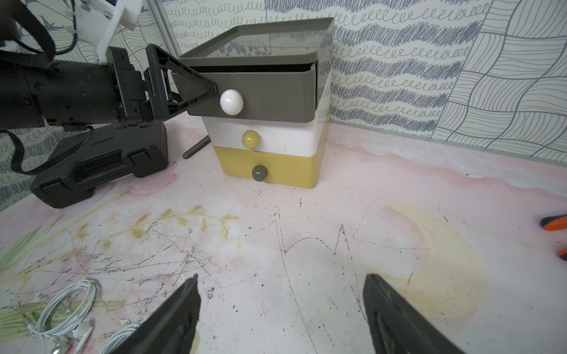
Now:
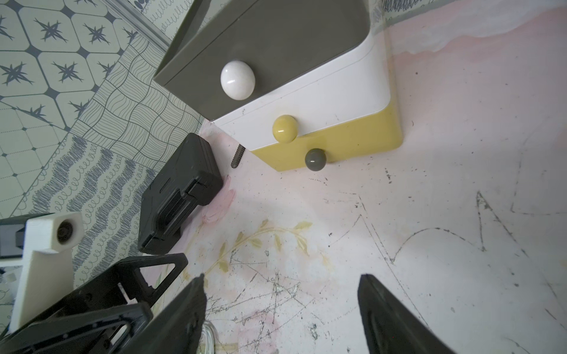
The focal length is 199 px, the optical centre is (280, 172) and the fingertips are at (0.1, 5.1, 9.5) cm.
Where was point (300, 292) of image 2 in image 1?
[209, 264]
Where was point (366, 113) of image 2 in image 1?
[301, 154]
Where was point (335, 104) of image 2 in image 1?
[286, 142]
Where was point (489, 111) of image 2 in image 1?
[359, 187]
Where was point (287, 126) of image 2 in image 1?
[254, 137]
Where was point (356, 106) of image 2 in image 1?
[297, 149]
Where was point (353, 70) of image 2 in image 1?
[300, 131]
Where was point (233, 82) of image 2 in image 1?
[229, 101]
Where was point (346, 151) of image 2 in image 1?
[280, 177]
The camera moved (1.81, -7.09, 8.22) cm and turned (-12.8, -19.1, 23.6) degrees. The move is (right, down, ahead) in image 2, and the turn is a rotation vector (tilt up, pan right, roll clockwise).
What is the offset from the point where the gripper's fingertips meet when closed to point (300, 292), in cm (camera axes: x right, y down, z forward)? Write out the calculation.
Match in image 1: (209, 264)
Lens distortion: small
Corrected for the turn = (209, 264) rotated by (12.8, 19.1, -23.6) degrees = (308, 218)
Parallax in y = 218 - 292 = -74 px
Pixels from centre = 218 - 172 = 46 px
Depth = (focal length · move down - pixels from centre · move ahead) / parallax = (199 · (-7.09) - 46 · 8.22) / (-74) = (-1410.91 - 378.12) / (-74) = -1789.03 / (-74) = 24.2 cm
Right of the camera ≈ 2.4 cm
Down from the camera ≈ 13.6 cm
From the fingertips = (right, down, depth) - fingertips = (2.4, 13.6, 24.2) - (0.1, 5.1, 9.5) = (2.3, 8.5, 14.7) cm
Is that point where the fingertips would close? no
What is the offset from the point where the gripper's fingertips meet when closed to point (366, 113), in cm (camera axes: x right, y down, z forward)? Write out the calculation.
Match in image 1: (301, 154)
Lens distortion: small
Corrected for the turn = (301, 154) rotated by (12.8, 19.1, -23.6) degrees = (354, 81)
Parallax in y = 81 - 113 = -32 px
Pixels from centre = 81 - 172 = -91 px
Depth = (focal length · move down - pixels from centre · move ahead) / parallax = (199 · (-7.09) - (-91) · 8.22) / (-32) = (-1410.91 - (-748.02)) / (-32) = -662.89 / (-32) = 20.7 cm
Right of the camera ≈ 9.0 cm
Down from the camera ≈ -5.8 cm
From the fingertips = (right, down, depth) - fingertips = (9.0, -5.8, 20.7) - (0.1, 5.1, 9.5) = (8.9, -10.9, 11.2) cm
Is that point where the fingertips would close? no
